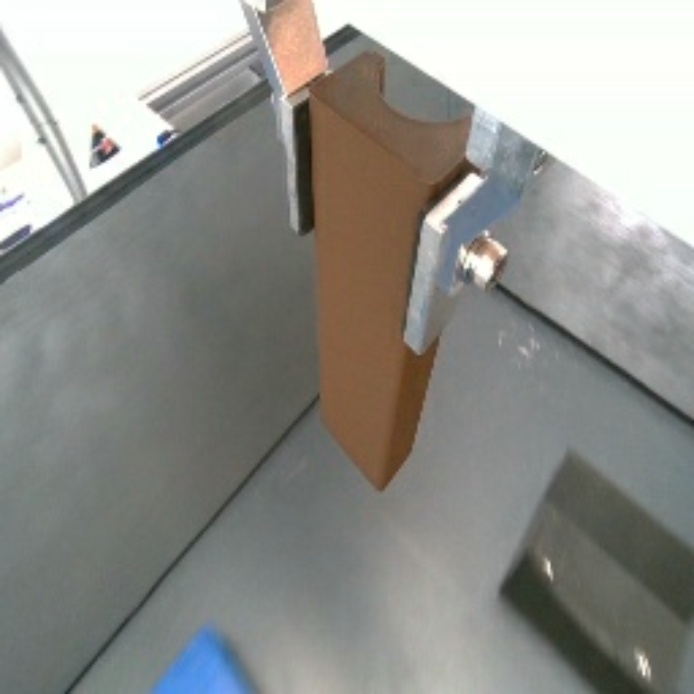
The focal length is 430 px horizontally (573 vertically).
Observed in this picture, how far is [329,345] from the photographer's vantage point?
0.19m

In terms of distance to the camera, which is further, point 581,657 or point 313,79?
point 581,657

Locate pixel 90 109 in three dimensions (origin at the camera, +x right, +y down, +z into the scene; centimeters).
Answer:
(-26.5, -19.2, 44.9)

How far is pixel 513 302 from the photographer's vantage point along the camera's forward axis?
0.49 metres

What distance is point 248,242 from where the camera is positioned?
0.39 m

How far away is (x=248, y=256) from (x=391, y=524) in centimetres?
22.2

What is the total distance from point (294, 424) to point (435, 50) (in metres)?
0.36

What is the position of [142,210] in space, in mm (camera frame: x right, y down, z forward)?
(-160, -85, 343)

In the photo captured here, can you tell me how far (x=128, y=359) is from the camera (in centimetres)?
33.7

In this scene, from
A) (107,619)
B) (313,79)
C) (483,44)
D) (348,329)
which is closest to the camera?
(483,44)

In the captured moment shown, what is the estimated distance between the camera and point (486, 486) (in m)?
0.39

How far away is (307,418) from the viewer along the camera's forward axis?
42.5 cm

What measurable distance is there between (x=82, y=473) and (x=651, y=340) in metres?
0.52

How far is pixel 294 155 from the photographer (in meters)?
0.14

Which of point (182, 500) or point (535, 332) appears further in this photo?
point (535, 332)

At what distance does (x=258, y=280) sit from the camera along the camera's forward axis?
395 mm

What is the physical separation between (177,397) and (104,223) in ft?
0.39

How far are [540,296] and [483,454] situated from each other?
16.0 cm

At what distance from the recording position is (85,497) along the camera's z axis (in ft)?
1.05

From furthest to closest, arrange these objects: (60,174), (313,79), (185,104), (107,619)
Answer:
(185,104), (60,174), (107,619), (313,79)

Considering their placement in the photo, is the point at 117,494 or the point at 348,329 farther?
the point at 117,494

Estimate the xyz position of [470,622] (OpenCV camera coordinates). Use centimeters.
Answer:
(10.4, 16.2, 33.4)

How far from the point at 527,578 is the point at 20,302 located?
400 millimetres
